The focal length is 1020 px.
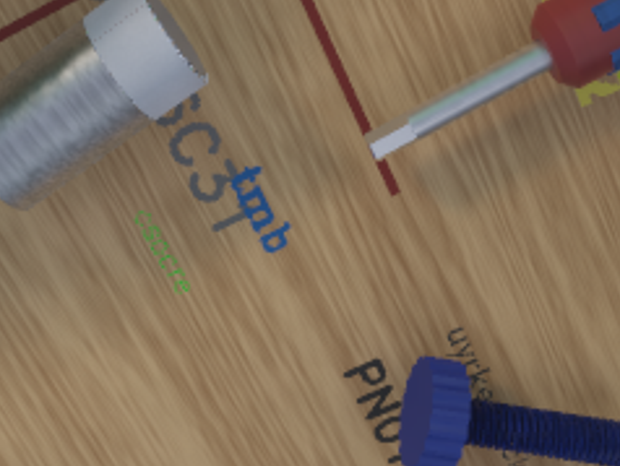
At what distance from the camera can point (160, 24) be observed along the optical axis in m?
0.20

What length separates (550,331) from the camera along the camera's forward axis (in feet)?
0.86

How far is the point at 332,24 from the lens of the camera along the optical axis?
0.23 m

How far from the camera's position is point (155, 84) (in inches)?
8.17

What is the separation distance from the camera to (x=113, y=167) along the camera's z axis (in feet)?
0.78

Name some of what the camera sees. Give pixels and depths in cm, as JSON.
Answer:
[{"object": "bolt", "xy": [451, 417], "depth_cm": 23.7}, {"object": "battery", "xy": [79, 97], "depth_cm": 20.6}]
